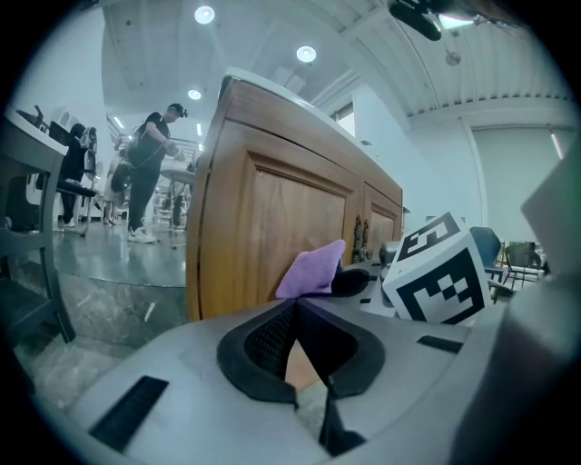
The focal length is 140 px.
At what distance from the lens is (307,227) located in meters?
0.202

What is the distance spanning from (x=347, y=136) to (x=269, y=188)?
0.206 m

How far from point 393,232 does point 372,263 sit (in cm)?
31.1

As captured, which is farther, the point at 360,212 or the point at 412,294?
the point at 360,212

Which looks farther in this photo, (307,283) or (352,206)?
(352,206)

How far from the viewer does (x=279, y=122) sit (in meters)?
0.157

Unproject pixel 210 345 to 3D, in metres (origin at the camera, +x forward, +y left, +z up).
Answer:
(0.046, 0.038, -0.051)

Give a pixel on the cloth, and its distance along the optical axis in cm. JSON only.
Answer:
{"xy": [313, 272], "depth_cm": 15.5}

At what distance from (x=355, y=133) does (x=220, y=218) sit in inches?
150.24

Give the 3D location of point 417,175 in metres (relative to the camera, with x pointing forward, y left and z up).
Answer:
(1.701, -2.022, 0.934)

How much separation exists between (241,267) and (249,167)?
11.7 cm

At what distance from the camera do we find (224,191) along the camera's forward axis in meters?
0.134

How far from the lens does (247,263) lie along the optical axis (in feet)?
0.515

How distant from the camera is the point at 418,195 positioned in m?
1.693

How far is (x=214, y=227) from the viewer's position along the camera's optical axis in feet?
0.431

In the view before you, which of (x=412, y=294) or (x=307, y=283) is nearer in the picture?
(x=412, y=294)

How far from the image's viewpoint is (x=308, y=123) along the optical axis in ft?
0.596

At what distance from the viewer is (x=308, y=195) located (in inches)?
7.87
